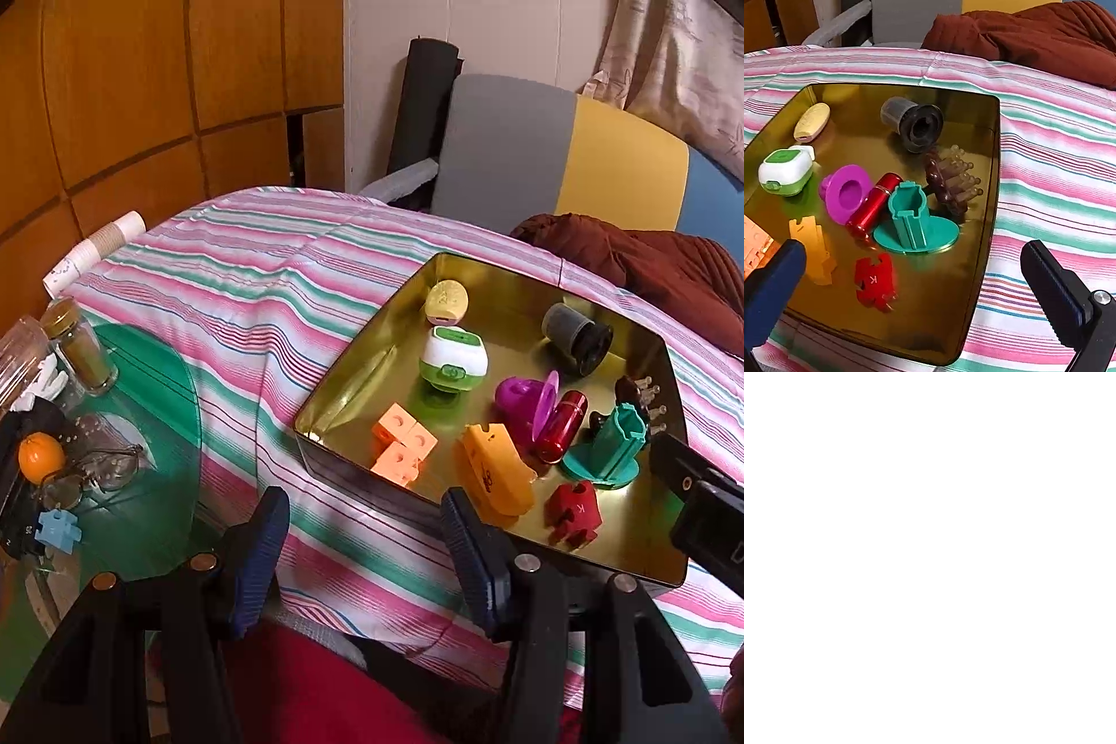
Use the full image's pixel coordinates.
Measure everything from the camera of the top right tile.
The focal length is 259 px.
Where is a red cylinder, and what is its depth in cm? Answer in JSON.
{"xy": [872, 207], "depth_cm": 22.6}
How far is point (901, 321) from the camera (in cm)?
17.9
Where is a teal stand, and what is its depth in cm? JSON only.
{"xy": [914, 219], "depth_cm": 18.0}
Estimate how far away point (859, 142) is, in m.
0.317
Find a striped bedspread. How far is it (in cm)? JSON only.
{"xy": [1103, 174], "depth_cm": 26.2}
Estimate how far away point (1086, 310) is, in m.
0.056
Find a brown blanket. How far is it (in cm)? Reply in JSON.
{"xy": [1040, 39], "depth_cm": 40.5}
